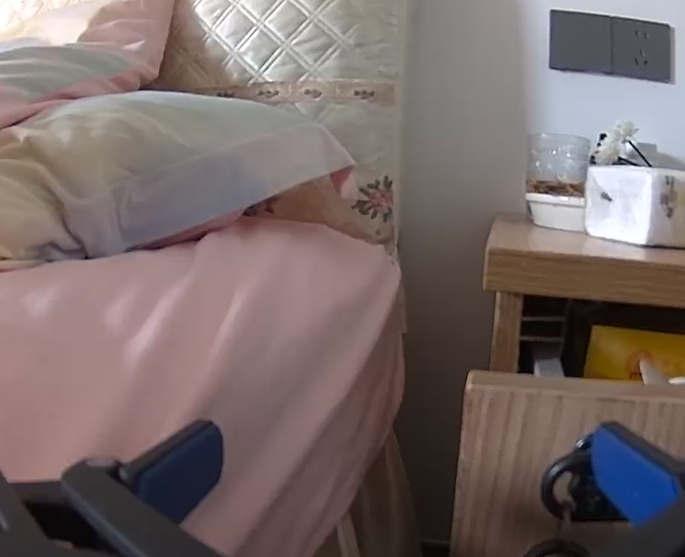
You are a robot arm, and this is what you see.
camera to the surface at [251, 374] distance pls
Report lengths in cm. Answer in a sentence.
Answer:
The camera sees the surface at [251, 374] at a depth of 25.9 centimeters.
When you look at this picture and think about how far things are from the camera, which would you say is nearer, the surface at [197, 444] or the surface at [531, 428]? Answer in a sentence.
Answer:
Looking at the surface at [197, 444] and the surface at [531, 428], what sits nearer the lens is the surface at [197, 444].
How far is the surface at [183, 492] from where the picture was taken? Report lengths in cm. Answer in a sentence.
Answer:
Looking through the camera, the surface at [183, 492] is about 11.5 centimeters away.
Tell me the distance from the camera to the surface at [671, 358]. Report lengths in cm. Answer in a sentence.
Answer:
The surface at [671, 358] sits 34.0 centimeters from the camera.
